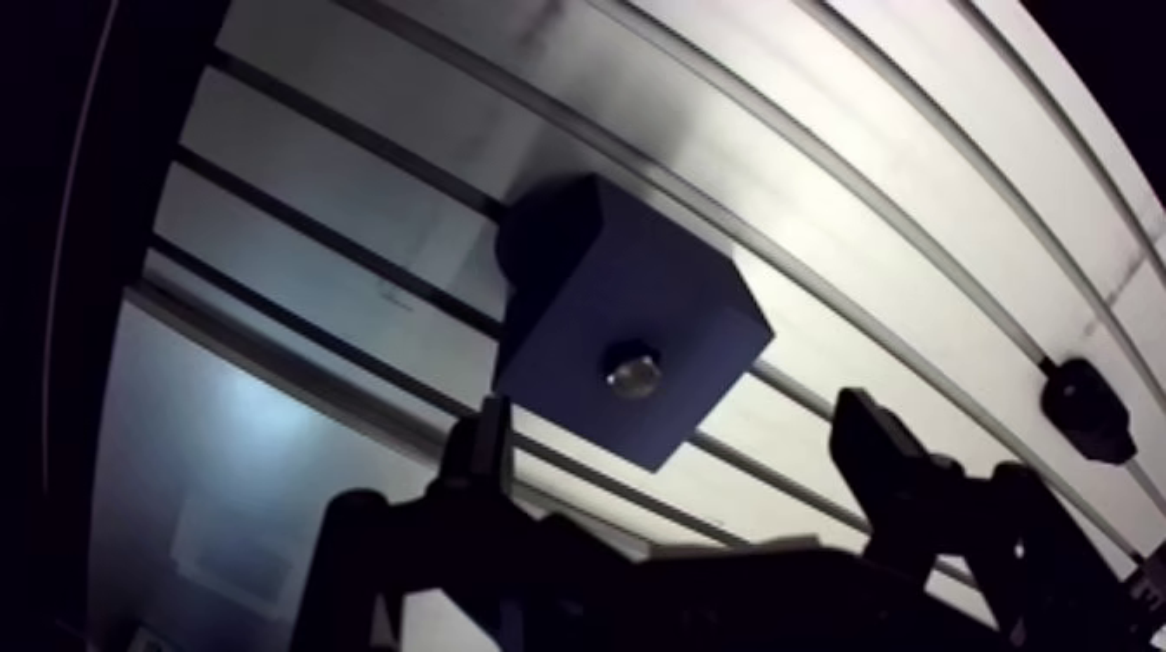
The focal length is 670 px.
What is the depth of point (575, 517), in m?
0.362
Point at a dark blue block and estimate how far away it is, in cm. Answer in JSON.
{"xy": [628, 293], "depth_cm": 22.2}
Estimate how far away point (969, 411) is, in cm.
33.8
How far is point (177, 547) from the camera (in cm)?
37.4
